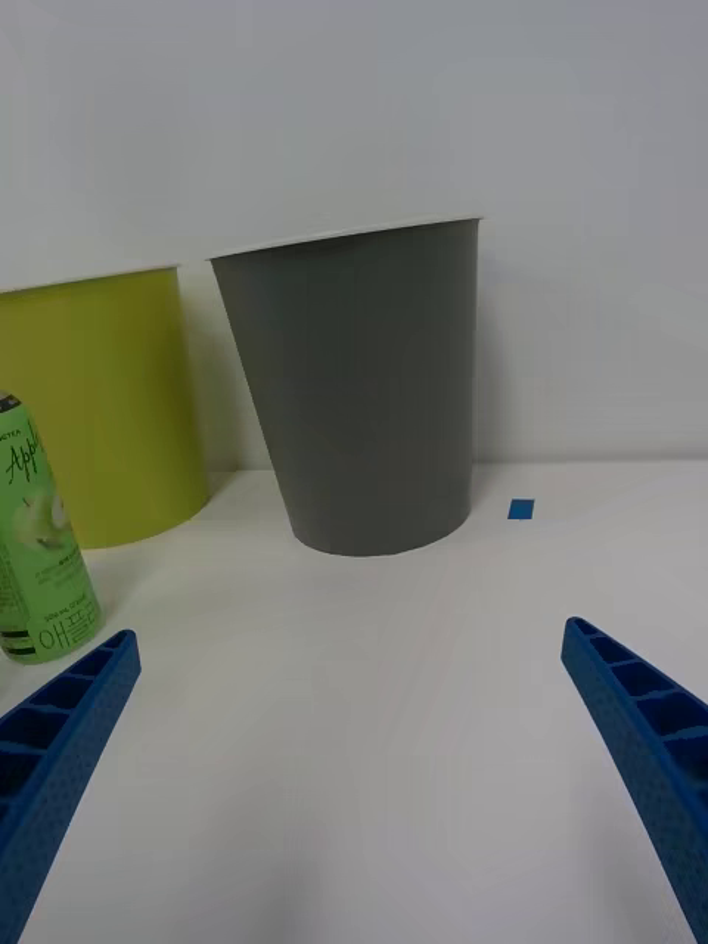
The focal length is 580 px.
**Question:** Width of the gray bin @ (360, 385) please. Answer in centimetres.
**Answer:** 16.2 cm

